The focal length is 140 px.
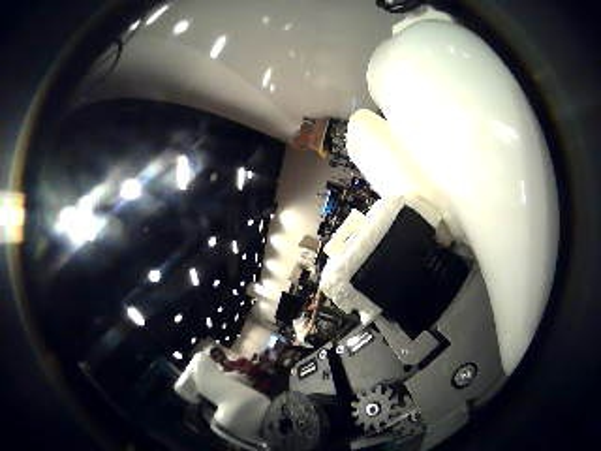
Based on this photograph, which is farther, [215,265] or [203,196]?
[215,265]

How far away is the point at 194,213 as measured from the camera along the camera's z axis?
3075 mm

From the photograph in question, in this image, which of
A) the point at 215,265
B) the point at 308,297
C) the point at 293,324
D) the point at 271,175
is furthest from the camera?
the point at 271,175

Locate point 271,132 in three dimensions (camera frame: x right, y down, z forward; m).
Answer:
(-0.868, -2.783, 3.918)

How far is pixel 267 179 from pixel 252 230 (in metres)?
2.15

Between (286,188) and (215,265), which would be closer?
(215,265)

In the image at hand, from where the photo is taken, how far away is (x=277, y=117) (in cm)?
251.2

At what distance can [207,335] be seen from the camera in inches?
169.23

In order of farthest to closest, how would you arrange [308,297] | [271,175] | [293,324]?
[271,175]
[308,297]
[293,324]

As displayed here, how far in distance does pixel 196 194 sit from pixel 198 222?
2.495ft

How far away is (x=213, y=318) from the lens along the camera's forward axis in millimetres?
4552

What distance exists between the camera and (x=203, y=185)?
3.09 m

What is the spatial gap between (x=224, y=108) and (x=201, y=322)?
22.102ft

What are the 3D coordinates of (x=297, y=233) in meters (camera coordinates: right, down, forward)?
(-0.077, 0.511, 6.211)

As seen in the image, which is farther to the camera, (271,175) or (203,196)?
(271,175)

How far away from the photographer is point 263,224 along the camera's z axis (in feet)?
20.54

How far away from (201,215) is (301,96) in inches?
139.21

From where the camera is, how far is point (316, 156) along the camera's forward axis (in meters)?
5.44

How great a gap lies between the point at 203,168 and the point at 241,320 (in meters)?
7.71

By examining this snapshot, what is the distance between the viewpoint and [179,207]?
2.64m

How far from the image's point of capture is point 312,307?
5.660 feet

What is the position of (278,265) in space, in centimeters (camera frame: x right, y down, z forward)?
(-98.5, 209.5, 664.2)

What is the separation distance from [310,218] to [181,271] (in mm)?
4901
